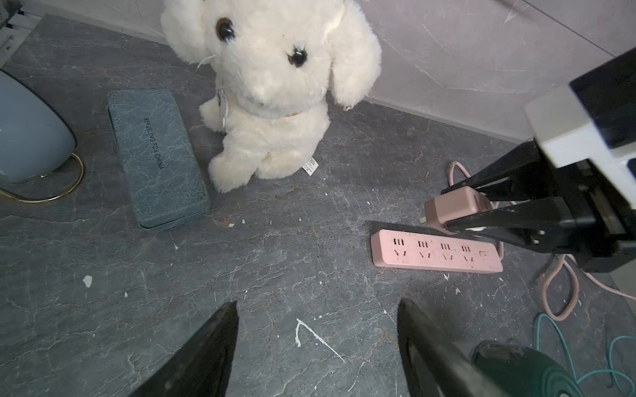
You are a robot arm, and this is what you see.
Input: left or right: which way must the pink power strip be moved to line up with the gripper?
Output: left
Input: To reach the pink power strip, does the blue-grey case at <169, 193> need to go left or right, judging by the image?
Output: right
